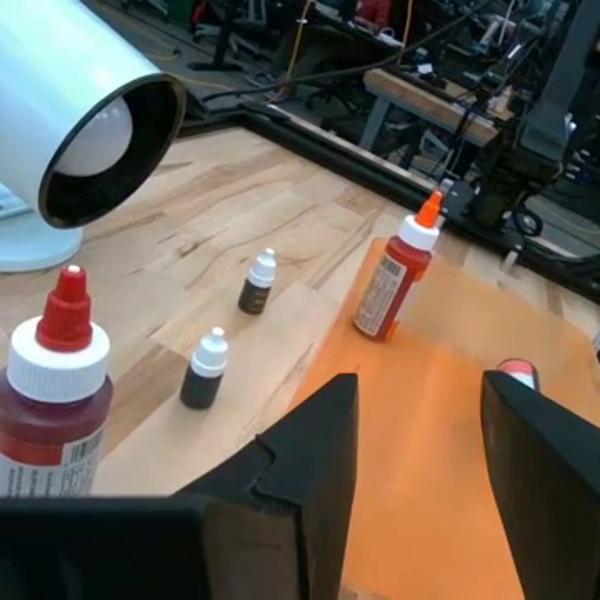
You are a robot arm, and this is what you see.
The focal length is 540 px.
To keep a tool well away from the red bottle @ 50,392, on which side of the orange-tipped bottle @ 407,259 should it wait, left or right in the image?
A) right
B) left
A)
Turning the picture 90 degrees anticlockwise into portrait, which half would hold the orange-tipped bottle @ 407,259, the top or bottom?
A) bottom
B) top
B)
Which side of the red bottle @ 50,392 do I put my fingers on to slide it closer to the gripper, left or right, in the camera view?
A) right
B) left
B)
